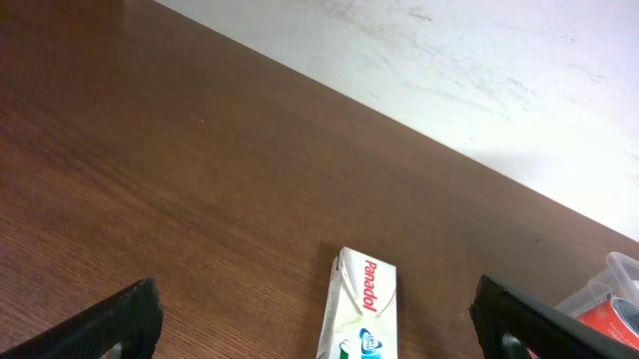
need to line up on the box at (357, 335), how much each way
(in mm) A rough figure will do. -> Right by 26 mm; down by 122 mm
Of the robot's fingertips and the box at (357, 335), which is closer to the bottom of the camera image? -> The box at (357, 335)
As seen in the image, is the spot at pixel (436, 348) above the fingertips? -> No
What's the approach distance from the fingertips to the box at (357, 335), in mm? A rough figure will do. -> Around 82 mm
